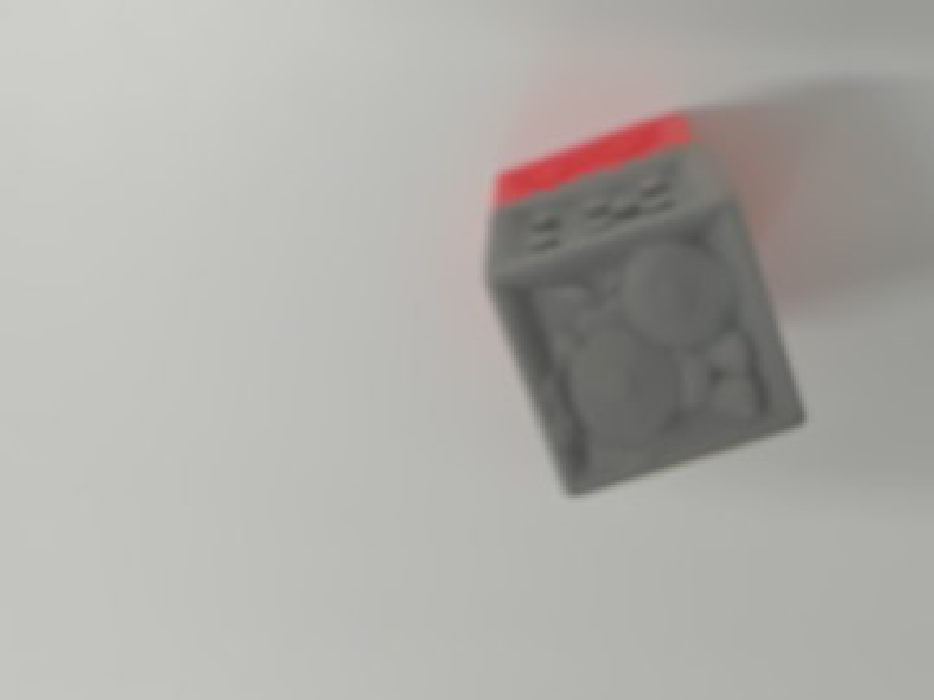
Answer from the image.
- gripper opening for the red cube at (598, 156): 5 centimetres
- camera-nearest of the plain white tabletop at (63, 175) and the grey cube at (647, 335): the grey cube
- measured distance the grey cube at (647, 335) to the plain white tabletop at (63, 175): 19 centimetres
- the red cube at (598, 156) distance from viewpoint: 35 centimetres
